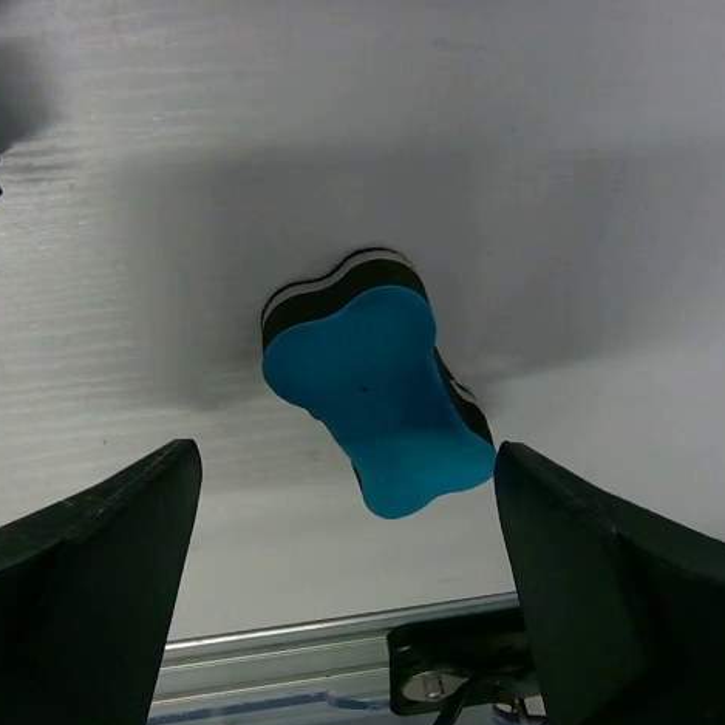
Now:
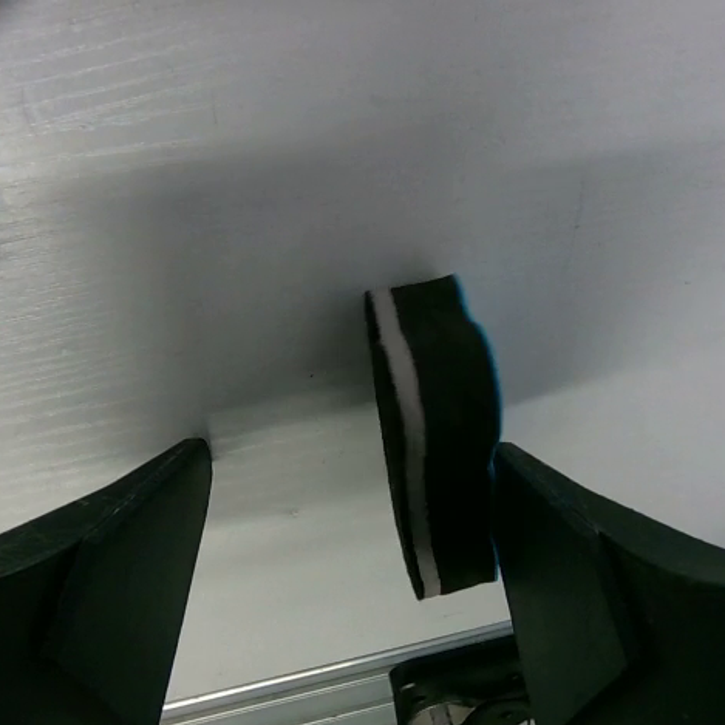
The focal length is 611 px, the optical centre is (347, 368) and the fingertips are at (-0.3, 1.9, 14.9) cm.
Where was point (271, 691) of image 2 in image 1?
[270, 642]
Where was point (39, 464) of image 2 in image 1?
[78, 381]
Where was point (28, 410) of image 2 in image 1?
[77, 322]
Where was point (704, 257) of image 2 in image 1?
out of view
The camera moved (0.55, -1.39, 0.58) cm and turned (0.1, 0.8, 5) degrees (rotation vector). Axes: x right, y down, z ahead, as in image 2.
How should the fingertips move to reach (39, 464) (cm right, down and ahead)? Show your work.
Same point in image 1: (78, 381)
Lens distortion: small
Without the rotation = (78, 381) rotated by (-0.1, -0.8, -5) degrees = (70, 406)
Parallax in y = 406 - 464 = -58 px
Pixels from centre = 406 - 368 = 38 px
Depth = (focal length · move down - pixels from centre · move ahead) / parallax = (611 · (-1.39) - 38 · 0.58) / (-58) = (-849.29 - 22.04) / (-58) = -871.33 / (-58) = 15.0 cm
Right of the camera = (x - centre x) · depth / focal length = (39 - 347) · 15.0 / 611 = -7.6 cm
Down from the camera = (y - centre y) · depth / focal length = (464 - 368) · 15.0 / 611 = 2.4 cm
Offset = (right, down, depth) - fingertips = (-7.6, 2.4, 15.0) - (-0.3, 1.9, 14.9) = (-7.3, 0.5, 0.1) cm
If I closed now, would that point be between the fingertips? no
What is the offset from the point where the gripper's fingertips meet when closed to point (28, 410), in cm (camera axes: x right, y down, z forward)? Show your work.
Same point in image 1: (77, 322)
Lens distortion: small
Without the rotation = (77, 322) rotated by (-0.1, -0.8, -5) degrees = (64, 347)
Parallax in y = 347 - 410 = -63 px
Pixels from centre = 347 - 368 = -21 px
Depth = (focal length · move down - pixels from centre · move ahead) / parallax = (611 · (-1.39) - (-21) · 0.58) / (-63) = (-849.29 - (-12.18)) / (-63) = -837.11 / (-63) = 13.3 cm
Right of the camera = (x - centre x) · depth / focal length = (28 - 347) · 13.3 / 611 = -6.9 cm
Down from the camera = (y - centre y) · depth / focal length = (410 - 368) · 13.3 / 611 = 0.9 cm
Offset = (right, down, depth) - fingertips = (-6.9, 0.9, 13.3) - (-0.3, 1.9, 14.9) = (-6.6, -1.0, -1.6) cm
If I closed now, would that point be between the fingertips? no
